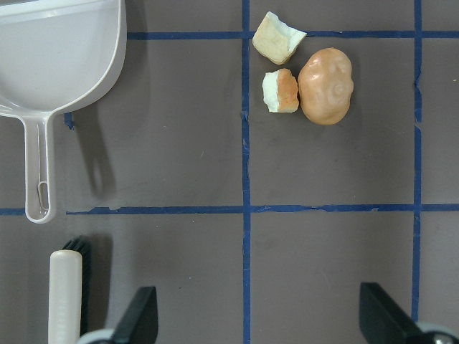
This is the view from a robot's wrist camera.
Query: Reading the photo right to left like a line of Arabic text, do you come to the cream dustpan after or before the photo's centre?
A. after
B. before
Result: A.
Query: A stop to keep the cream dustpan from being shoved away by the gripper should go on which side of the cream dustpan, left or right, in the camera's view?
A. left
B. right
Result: A.
